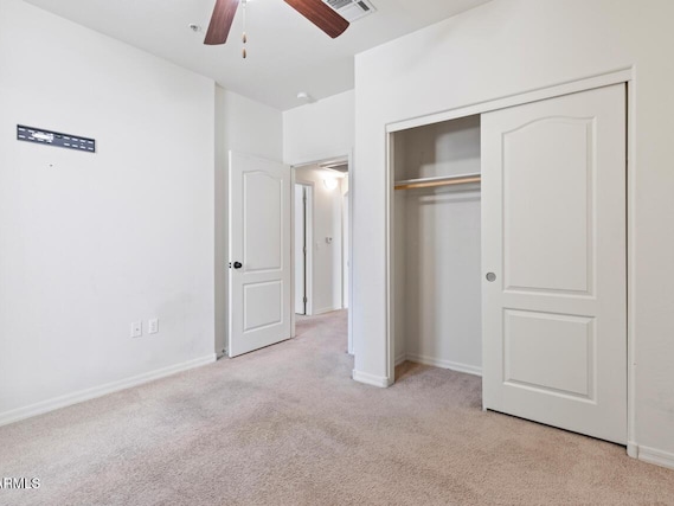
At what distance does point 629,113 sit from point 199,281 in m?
3.48

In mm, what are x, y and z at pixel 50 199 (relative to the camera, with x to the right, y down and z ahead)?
(-2045, -380, 2530)

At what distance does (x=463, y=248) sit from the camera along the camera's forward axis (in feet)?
10.6

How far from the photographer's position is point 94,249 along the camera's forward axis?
2.74 m

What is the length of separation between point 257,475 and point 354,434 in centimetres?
64

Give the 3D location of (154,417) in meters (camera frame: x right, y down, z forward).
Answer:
(-1.24, 1.12, 2.41)

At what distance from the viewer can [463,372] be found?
3.23 m

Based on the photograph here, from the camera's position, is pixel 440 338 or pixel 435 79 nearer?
pixel 435 79

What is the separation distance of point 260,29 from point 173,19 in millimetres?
608

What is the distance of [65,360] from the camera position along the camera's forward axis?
261 centimetres

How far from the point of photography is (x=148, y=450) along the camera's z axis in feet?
6.61

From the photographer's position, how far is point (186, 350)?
3381 mm

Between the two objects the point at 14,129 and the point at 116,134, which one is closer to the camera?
the point at 14,129

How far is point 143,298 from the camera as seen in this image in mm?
3058

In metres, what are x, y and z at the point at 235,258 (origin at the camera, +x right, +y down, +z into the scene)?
(-1.07, 0.06, 3.72)

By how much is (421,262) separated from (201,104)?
265 centimetres

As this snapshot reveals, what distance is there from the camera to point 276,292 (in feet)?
13.7

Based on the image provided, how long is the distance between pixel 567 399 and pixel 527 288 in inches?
27.6

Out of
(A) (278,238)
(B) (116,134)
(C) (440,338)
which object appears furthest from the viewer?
(A) (278,238)

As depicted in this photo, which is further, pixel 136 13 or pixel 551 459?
pixel 136 13

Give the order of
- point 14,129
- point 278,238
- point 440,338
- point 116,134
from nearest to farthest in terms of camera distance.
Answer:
1. point 14,129
2. point 116,134
3. point 440,338
4. point 278,238

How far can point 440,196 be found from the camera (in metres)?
3.35

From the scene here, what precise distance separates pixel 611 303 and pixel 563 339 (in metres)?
0.34
